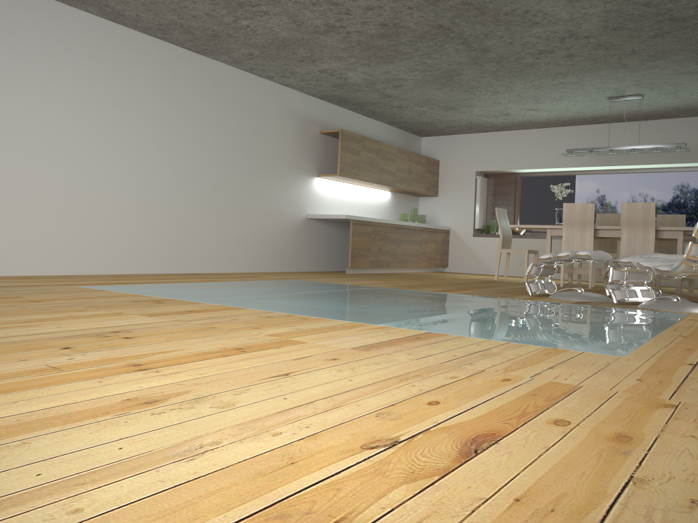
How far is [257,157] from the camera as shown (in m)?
7.56

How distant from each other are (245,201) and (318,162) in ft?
5.20

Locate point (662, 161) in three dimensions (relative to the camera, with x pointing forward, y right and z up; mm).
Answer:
(8876, 4601, 1201)

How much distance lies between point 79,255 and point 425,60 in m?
4.08

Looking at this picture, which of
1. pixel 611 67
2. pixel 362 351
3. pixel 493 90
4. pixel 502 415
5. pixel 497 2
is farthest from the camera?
pixel 493 90

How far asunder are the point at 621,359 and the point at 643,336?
32.0 inches

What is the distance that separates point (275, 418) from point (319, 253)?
740 centimetres

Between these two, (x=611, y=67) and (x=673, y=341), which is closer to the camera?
(x=673, y=341)

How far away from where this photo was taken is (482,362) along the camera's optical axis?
80.7 inches

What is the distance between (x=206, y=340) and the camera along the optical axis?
225cm

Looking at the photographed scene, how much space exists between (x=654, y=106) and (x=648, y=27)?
3.13m

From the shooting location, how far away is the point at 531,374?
1.89 m

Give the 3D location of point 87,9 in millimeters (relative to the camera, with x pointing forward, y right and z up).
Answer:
(5542, -2398, 2150)

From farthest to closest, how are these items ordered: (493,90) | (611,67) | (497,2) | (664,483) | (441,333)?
1. (493,90)
2. (611,67)
3. (497,2)
4. (441,333)
5. (664,483)

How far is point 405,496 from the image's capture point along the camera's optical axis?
91 centimetres

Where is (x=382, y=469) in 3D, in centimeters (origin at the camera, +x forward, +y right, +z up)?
(102, 6, -38)

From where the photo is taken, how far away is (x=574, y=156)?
8.18m

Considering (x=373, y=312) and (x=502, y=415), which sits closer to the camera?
(x=502, y=415)

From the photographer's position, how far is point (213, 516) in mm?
818

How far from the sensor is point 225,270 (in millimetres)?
7182

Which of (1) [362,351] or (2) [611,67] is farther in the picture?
(2) [611,67]

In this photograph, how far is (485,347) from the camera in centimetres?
238

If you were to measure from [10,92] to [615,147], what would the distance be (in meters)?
6.83
